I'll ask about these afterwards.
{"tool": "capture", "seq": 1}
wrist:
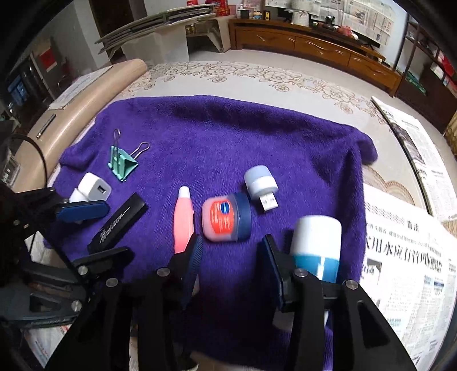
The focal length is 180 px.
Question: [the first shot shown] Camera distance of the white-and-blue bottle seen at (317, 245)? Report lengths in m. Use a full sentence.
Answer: The depth of the white-and-blue bottle seen at (317, 245) is 0.095 meters.

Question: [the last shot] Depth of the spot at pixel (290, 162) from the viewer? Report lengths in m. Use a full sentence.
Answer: The spot at pixel (290, 162) appears at a camera distance of 0.165 meters.

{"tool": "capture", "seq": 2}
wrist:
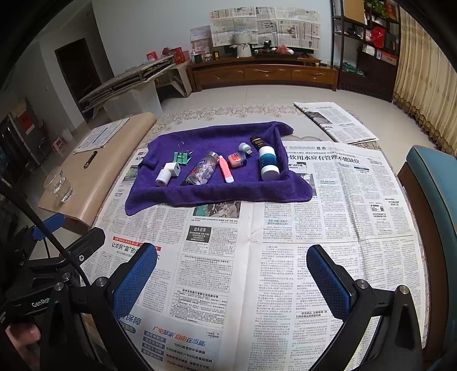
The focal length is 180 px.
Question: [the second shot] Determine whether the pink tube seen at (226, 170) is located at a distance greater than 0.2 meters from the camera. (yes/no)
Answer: yes

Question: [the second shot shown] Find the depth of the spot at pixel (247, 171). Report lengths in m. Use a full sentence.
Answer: By my estimate, the spot at pixel (247, 171) is 0.374 meters from the camera.

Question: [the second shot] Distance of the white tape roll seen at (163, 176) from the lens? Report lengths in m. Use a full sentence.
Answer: The range from the camera to the white tape roll seen at (163, 176) is 0.366 meters.

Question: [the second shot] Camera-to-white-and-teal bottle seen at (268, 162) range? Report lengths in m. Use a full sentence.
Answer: From where the picture was taken, the white-and-teal bottle seen at (268, 162) is about 0.334 meters away.

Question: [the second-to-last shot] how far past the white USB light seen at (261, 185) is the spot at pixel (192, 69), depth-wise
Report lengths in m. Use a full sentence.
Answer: Along the optical axis, the spot at pixel (192, 69) lies beyond the white USB light seen at (261, 185) by 0.174 meters.

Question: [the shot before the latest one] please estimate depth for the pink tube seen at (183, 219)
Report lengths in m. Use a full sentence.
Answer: In camera coordinates, the pink tube seen at (183, 219) has a depth of 0.132 meters.

